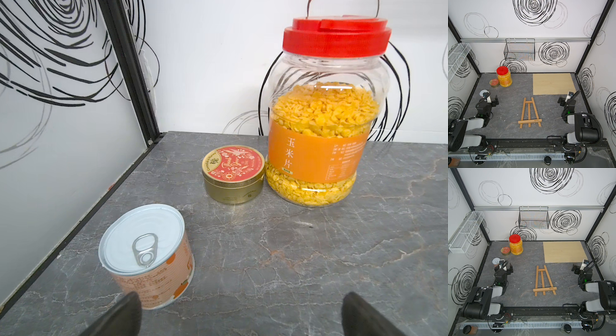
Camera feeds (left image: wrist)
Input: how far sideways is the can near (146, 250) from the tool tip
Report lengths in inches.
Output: 3.3 in left to line up with the can near (146, 250).
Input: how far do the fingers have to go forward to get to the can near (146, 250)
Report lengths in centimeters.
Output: 7.6 cm from the fingertips.
